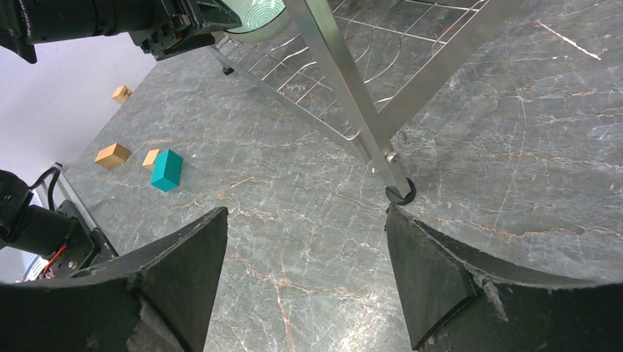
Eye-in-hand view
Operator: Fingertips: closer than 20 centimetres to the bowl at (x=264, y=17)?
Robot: No
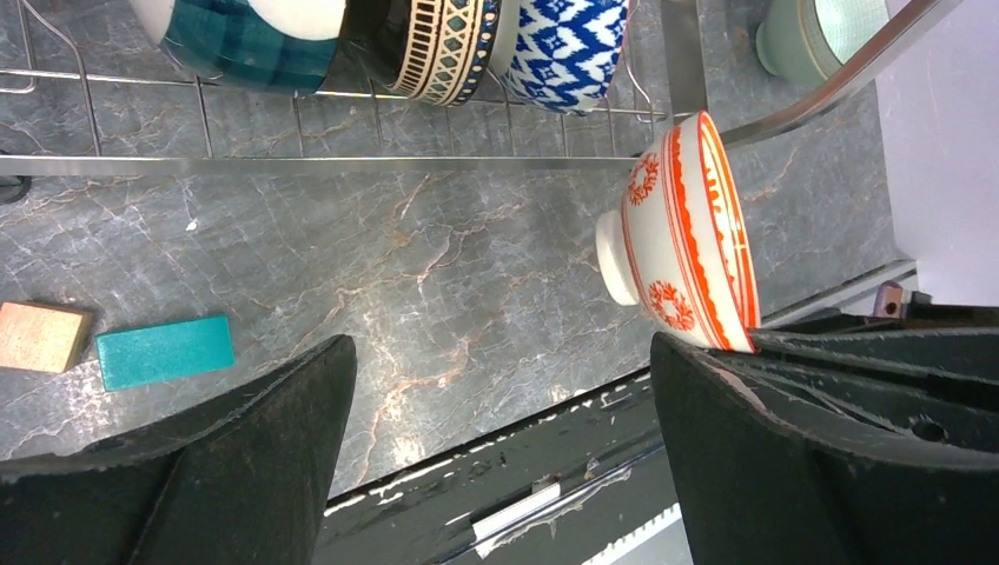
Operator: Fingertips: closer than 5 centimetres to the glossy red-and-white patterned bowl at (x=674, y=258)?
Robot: No
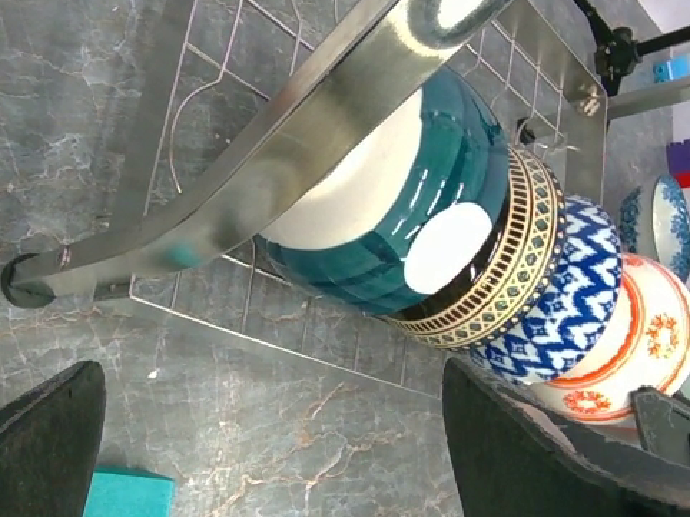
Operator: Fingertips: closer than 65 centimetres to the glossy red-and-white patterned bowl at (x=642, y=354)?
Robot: Yes
